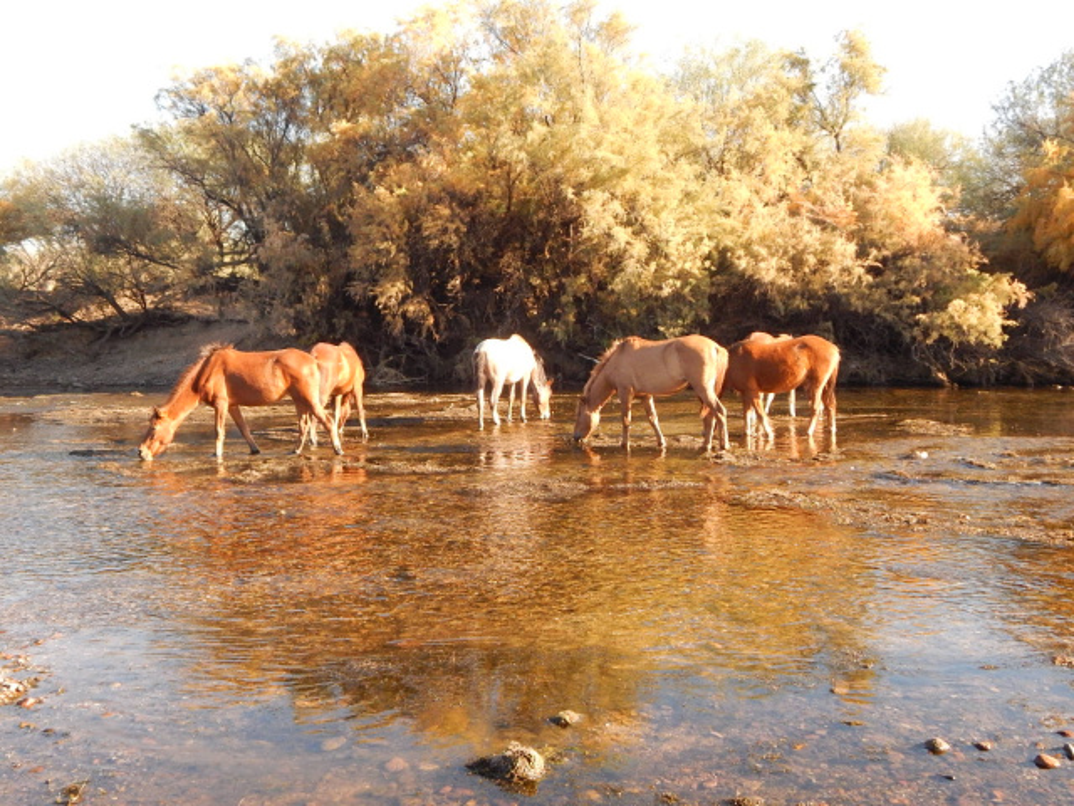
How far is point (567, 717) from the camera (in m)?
4.223
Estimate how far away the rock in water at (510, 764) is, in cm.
373.8
